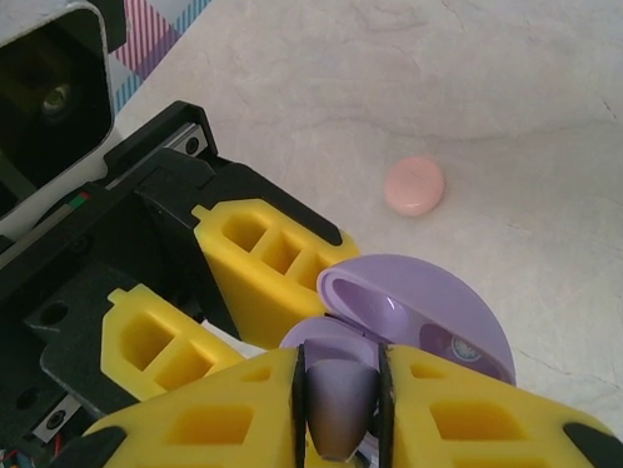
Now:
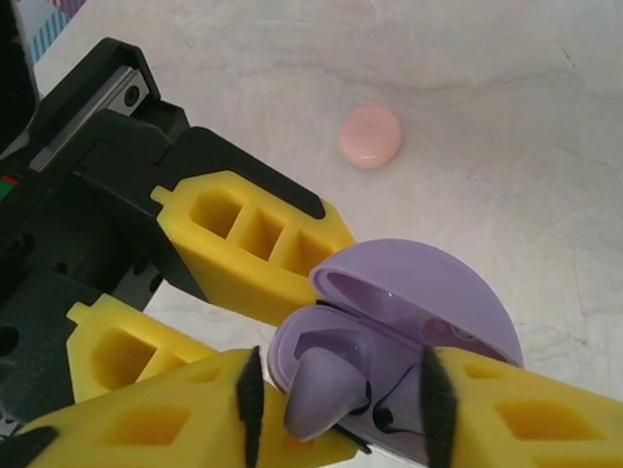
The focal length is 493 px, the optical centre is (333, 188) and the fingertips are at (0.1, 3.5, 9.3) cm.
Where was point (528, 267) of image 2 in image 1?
[573, 315]
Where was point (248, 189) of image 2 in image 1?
[274, 215]
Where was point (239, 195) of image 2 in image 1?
[266, 219]
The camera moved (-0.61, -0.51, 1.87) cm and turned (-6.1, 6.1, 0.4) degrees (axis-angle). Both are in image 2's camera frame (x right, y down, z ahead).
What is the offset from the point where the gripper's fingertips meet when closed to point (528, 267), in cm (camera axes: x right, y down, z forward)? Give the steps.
Same point in image 1: (573, 315)
Lens distortion: small
Corrected for the turn = (573, 315) rotated by (6.1, -6.1, -0.4) degrees = (508, 255)
Parallax in x = 508 - 528 = -20 px
Pixels from centre = 508 - 333 = 175 px
Depth = (focal length × move right - pixels from centre × move ahead) / parallax = (493 × (-0.61) - 175 × 1.87) / (-20) = (-300.73 - 327.25) / (-20) = -627.98 / (-20) = 31.4 cm
Right of the camera = (x - centre x) × depth / focal length = (528 - 333) × 31.4 / 493 = 12.4 cm
Down from the camera = (y - centre y) × depth / focal length = (267 - 188) × 31.4 / 493 = 5.0 cm
From the fingertips = (right, down, depth) - fingertips = (12.4, 5.0, 31.4) - (0.1, 3.5, 9.3) = (12.3, 1.5, 22.1) cm
Between the fingers? no
